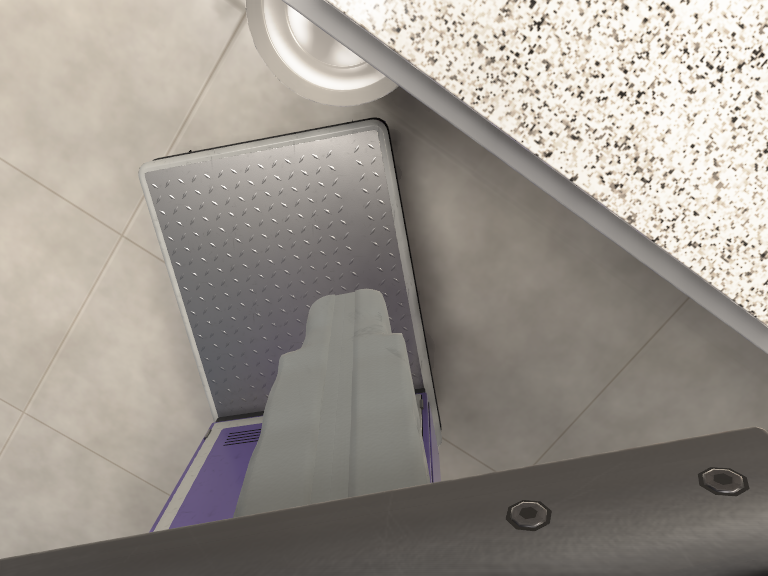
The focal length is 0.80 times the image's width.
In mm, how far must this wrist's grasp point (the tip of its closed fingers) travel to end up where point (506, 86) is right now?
350

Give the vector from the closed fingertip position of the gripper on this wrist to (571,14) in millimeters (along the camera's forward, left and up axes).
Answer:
(271, -148, 214)

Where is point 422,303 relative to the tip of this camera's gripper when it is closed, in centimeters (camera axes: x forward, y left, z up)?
(132.9, -10.3, -2.6)

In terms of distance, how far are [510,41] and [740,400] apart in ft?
4.727

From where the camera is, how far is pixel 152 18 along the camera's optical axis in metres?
1.329

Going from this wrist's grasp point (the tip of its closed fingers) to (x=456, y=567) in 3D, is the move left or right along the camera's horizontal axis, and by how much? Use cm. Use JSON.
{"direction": "right", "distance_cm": 1.6}

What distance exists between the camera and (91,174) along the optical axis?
56.93 inches

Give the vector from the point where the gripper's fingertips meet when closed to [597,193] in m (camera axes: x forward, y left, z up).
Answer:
(0.313, -0.181, 0.089)

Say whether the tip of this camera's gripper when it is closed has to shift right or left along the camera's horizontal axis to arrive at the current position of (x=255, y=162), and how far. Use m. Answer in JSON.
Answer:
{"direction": "left", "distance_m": 0.247}

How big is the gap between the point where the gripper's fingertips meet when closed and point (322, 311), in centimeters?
2.0

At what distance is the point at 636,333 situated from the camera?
4.973ft

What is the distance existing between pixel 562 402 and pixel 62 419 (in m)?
1.330

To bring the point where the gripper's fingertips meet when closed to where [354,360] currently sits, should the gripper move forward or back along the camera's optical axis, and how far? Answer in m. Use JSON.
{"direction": "back", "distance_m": 0.050}

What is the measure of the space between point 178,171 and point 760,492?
50.77 inches

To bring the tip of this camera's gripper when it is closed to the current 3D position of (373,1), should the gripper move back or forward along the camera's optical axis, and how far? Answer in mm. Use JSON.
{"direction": "forward", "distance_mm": 274}

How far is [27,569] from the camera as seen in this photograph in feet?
0.238

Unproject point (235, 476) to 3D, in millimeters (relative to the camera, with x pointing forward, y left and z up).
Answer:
(1163, 279, -355)

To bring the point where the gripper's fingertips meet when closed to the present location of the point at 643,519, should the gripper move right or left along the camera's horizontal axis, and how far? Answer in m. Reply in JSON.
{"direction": "right", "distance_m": 0.035}

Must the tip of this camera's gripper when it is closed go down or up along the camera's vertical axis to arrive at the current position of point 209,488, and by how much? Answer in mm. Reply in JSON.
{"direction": "down", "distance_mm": 358}

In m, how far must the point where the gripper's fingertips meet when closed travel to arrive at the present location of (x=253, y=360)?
1.230
